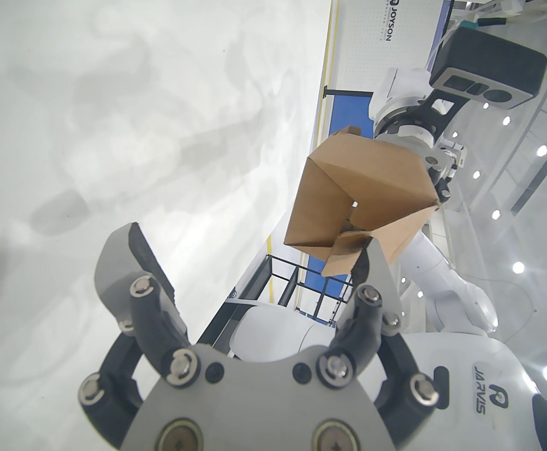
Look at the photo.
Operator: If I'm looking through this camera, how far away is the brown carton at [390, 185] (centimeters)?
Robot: 12.0
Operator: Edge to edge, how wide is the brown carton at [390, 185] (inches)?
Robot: 3.6
